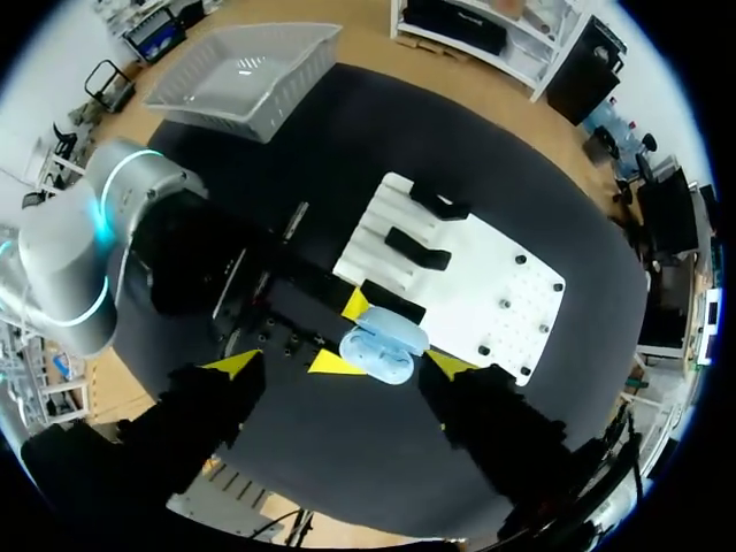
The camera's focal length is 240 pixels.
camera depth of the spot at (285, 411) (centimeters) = 26
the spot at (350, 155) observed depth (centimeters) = 29
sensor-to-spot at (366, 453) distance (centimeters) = 25
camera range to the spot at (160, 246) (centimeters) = 9
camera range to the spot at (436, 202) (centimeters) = 25
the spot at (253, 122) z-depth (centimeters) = 24
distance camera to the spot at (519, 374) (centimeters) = 24
